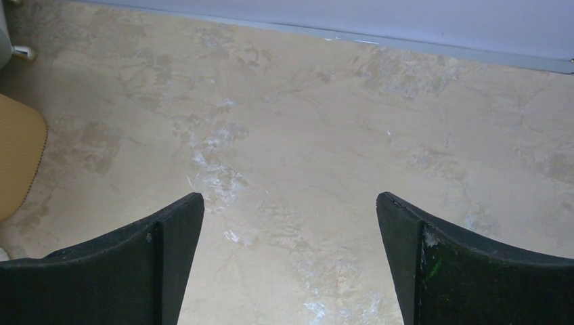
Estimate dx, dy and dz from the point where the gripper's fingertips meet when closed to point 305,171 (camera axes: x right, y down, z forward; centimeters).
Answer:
(2.2, -0.8, 29.9)

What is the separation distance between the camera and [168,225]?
10.5cm

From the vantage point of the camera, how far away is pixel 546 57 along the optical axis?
0.46 metres

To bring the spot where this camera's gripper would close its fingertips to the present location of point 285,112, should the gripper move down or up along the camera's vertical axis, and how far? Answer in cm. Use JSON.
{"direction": "up", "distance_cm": 10.2}

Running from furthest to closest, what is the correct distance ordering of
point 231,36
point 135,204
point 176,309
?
1. point 231,36
2. point 135,204
3. point 176,309

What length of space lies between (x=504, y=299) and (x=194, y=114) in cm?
47.7

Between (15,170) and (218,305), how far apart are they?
369 millimetres

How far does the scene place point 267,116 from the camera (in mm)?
468

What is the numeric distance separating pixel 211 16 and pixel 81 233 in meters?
0.42

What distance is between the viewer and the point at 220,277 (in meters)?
0.43

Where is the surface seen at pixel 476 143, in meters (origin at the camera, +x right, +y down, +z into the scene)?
(0.278, -0.035, 0.439)

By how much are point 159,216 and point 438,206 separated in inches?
16.35

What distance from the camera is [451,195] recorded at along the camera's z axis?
428mm

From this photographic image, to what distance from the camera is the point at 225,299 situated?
424mm

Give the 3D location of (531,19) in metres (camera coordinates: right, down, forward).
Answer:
(0.333, -0.206, 0.403)

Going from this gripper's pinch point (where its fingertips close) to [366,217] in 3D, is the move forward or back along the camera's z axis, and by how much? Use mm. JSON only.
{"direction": "forward", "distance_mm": 281}

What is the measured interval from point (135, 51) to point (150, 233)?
52.2 cm

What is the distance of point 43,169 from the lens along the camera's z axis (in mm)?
478

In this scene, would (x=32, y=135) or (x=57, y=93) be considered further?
(x=57, y=93)

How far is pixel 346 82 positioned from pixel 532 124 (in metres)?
0.29

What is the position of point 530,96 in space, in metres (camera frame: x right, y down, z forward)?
(0.368, -0.108, 0.446)

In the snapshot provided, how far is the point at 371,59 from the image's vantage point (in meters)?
0.47

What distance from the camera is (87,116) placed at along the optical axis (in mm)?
489

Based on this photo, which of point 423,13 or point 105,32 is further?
point 105,32

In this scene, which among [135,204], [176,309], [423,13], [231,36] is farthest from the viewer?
[231,36]

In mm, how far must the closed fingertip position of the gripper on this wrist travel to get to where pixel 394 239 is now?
54

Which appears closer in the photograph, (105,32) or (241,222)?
(241,222)
